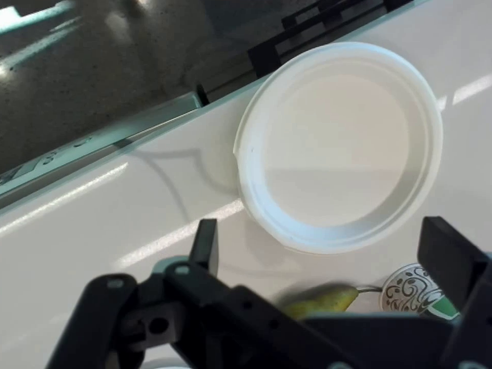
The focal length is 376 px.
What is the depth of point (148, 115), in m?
0.47
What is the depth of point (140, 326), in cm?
11.1
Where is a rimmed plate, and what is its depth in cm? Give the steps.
Position in the image: (338, 154)
Edges: (264, 228), (414, 67)
Size in pixels = sqrt((414 - 264)**2 + (228 - 67)**2) = 220 px
Real size ~ 21.7 cm
Distance = focal length * real size / size in pixels = 376 * 21.7 / 220 = 37.1 cm
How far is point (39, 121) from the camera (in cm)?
114.8
